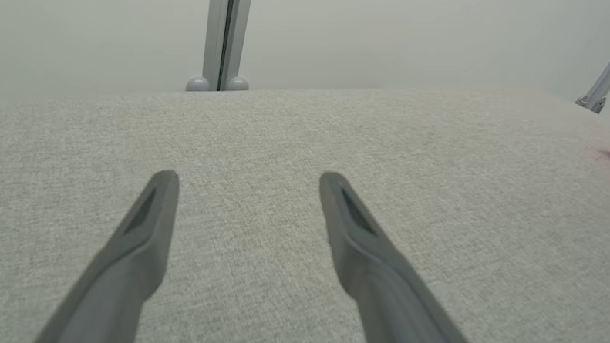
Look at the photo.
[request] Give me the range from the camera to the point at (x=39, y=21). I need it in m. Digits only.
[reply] 0.447
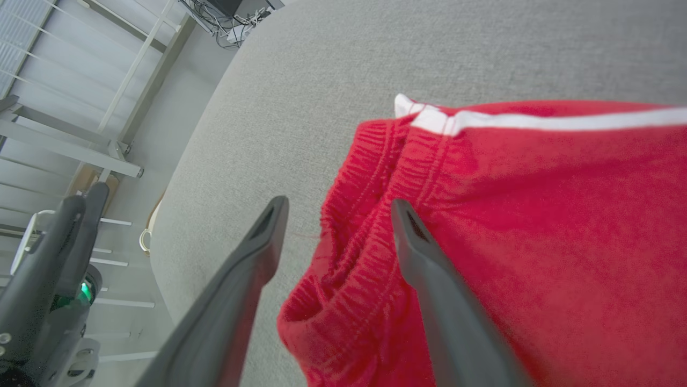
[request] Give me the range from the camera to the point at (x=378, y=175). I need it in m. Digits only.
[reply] 0.131
